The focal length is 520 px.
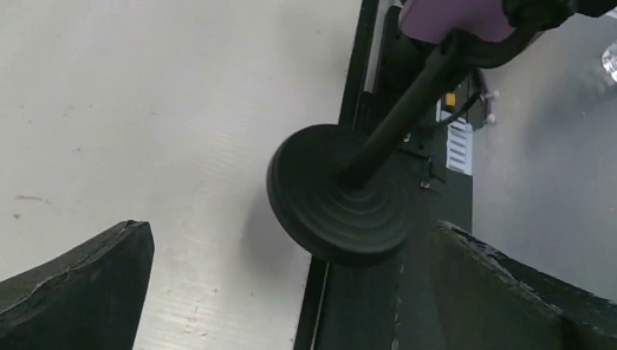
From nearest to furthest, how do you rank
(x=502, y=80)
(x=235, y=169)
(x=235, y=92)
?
(x=235, y=169), (x=235, y=92), (x=502, y=80)

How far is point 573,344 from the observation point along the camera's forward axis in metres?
0.07

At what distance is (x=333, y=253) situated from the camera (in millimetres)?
335

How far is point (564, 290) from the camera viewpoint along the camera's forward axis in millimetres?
95

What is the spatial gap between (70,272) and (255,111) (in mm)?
402

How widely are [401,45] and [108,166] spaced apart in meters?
0.32

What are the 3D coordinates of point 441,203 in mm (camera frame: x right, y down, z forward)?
(129, 28, 506)

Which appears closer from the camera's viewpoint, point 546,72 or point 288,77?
point 288,77

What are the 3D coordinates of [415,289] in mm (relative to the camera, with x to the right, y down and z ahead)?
(94, 100, 455)

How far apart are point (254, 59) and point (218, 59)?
3.8cm

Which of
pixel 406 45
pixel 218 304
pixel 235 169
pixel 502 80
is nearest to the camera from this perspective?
pixel 218 304

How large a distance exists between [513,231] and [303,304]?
0.771 feet

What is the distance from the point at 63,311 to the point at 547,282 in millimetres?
91

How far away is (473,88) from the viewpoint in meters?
0.58

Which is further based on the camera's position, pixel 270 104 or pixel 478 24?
pixel 270 104

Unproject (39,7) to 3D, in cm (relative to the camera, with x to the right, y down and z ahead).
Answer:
(-25.5, -15.9, 47.4)

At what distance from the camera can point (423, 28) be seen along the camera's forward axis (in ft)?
0.87

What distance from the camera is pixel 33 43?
0.46m

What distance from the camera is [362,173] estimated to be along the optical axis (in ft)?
1.13

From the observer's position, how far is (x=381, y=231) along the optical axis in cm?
35.3

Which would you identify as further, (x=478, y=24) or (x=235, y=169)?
(x=235, y=169)

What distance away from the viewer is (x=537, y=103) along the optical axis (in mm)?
612

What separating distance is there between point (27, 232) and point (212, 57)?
235 mm
